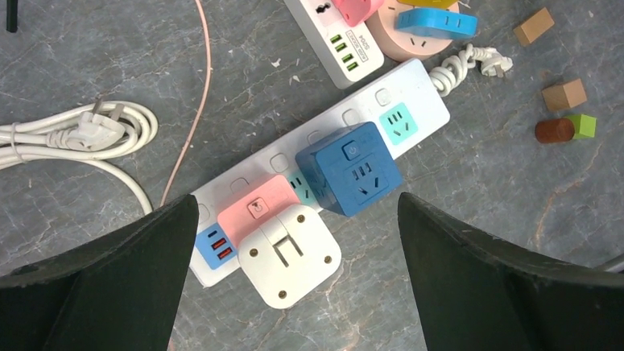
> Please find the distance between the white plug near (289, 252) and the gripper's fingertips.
The fingertips are 105 mm from the white plug near (289, 252).
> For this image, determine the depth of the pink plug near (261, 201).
I'd say 254 mm.
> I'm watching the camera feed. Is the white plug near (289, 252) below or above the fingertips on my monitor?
The white plug near (289, 252) appears below the fingertips in the camera image.
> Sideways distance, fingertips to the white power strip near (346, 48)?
Maybe 48 mm right.
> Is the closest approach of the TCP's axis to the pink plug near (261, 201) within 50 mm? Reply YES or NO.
NO
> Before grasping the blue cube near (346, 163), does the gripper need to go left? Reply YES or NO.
NO
